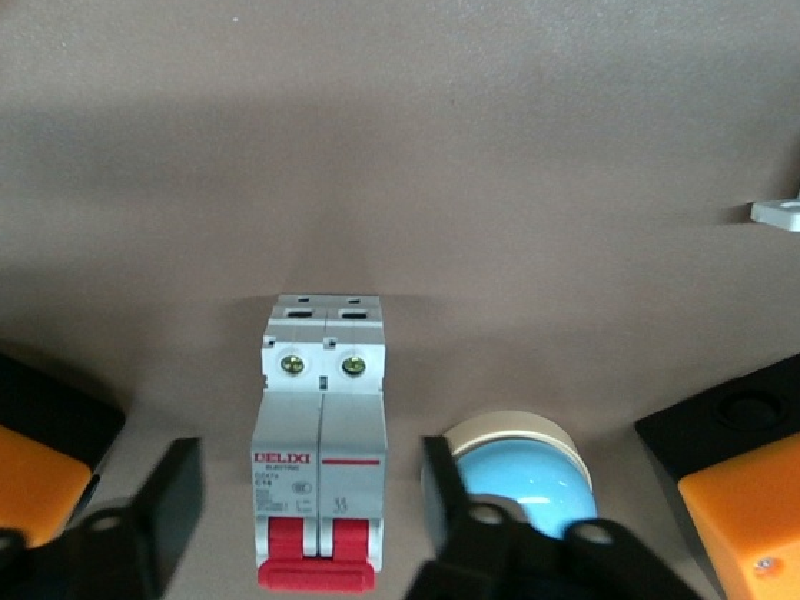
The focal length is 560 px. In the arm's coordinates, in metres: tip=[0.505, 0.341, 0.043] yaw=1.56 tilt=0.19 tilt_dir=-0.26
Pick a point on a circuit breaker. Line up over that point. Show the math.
Circuit breaker: pixel (319, 456)
Spot straight below the gripper: (310, 460)
Error right in the image: about 0.005 m
Error up in the image: about 0.013 m
Image right, in the arm's axes = (cos(yaw), sin(yaw)) = (cos(1.56), sin(1.56)) = (0.011, 1.000)
Image up, in the arm's axes = (-sin(yaw), cos(yaw)) = (-1.000, 0.011)
Move = error right * image right + error up * image up = 0.005 * (0.011, 1.000) + 0.013 * (-1.000, 0.011) = (-0.013, 0.005) m
New position = tip + move = (0.505, 0.341) + (-0.013, 0.005) = (0.492, 0.346) m
Distance to move = sqrt((-0.013)^2 + 0.005^2) = 0.014 m
Lined up to begin with (within 0.02 m)? 0.014 < 0.02, so yes
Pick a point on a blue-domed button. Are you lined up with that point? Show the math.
Blue-domed button: pixel (515, 470)
Spot straight below the gripper: (310, 460)
Error right in the image: about 0.068 m
Error up in the image: about -0.021 m
Image right, in the arm's axes = (cos(yaw), sin(yaw)) = (cos(1.56), sin(1.56)) = (0.011, 1.000)
Image up, in the arm's axes = (-sin(yaw), cos(yaw)) = (-1.000, 0.011)
Move = error right * image right + error up * image up = 0.068 * (0.011, 1.000) + (-0.021) * (-1.000, 0.011) = (0.022, 0.068) m
New position = tip + move = (0.505, 0.341) + (0.022, 0.068) = (0.527, 0.409) m
Distance to move = sqrt(0.022^2 + 0.068^2) = 0.071 m
Lined up (within 0.02 m)? 0.071 >= 0.02, so no
